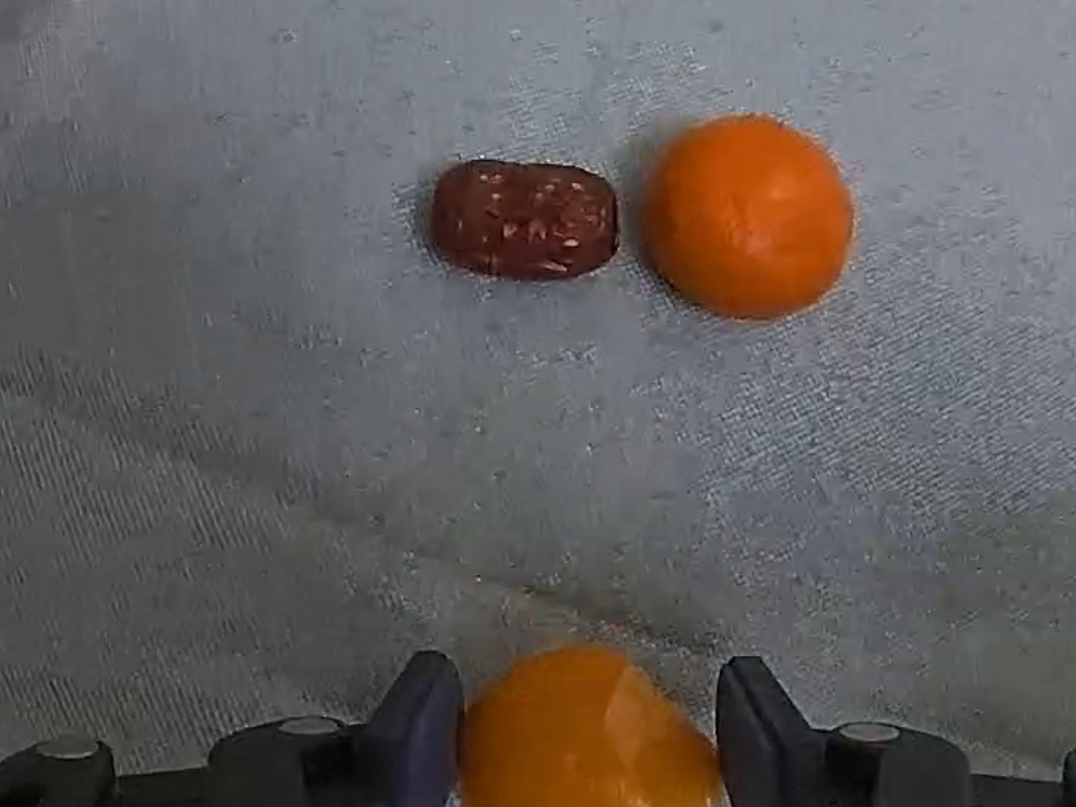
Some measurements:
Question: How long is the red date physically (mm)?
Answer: In the real world, the longest dimension of the red date is about 33 mm.

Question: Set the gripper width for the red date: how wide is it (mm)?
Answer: The real-world width of the red date is close to 21 mm.

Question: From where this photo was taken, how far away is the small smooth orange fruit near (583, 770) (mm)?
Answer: From where the picture was taken, the small smooth orange fruit near (583, 770) is about 130 mm away.

